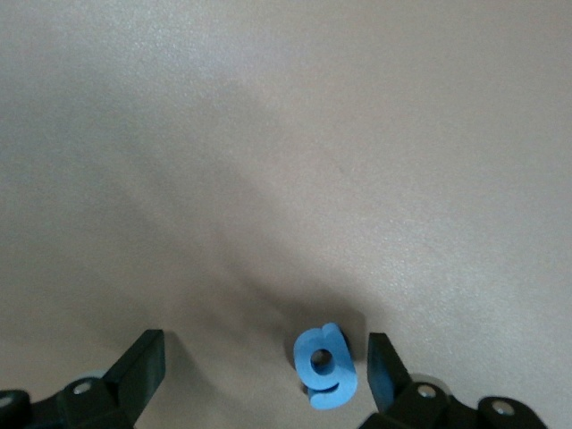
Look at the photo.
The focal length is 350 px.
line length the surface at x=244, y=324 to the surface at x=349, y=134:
91 mm
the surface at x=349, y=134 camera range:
143 mm
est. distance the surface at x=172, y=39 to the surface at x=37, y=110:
61 mm
